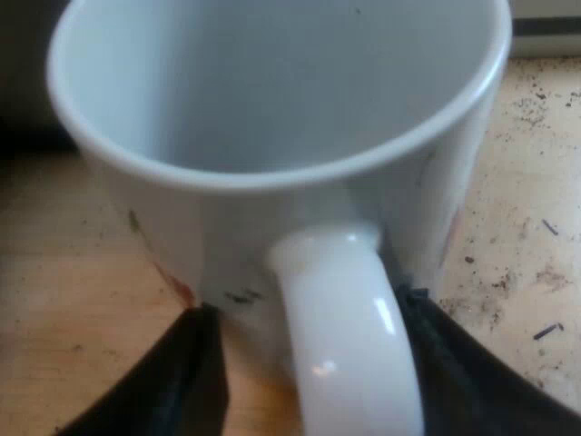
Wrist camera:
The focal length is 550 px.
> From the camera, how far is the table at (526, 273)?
172 mm
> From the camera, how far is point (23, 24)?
175 mm
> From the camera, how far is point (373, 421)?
76 mm
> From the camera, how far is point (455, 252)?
178 mm
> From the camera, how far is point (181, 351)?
87 mm
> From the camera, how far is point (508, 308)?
166 mm
